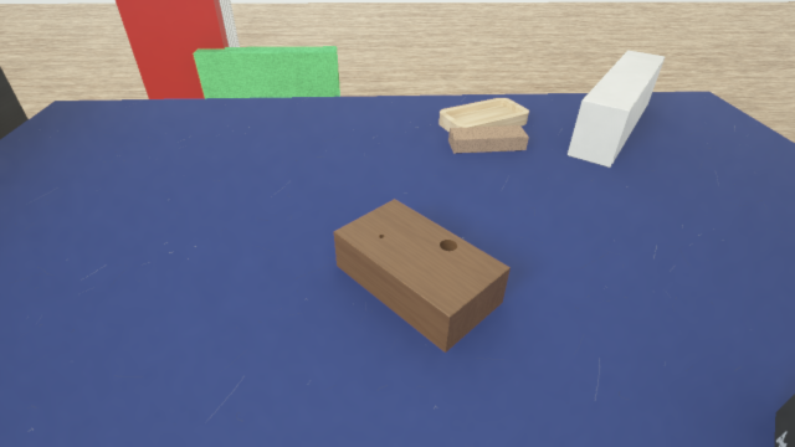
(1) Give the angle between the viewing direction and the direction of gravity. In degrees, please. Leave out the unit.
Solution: 53
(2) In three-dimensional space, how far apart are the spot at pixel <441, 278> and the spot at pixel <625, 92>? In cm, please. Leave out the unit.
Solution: 33
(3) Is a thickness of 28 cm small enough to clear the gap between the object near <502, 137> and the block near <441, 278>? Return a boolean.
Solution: false
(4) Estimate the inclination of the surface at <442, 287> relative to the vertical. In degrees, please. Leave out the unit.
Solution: 90
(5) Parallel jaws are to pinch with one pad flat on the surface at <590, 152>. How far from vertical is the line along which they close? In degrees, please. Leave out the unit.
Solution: 90
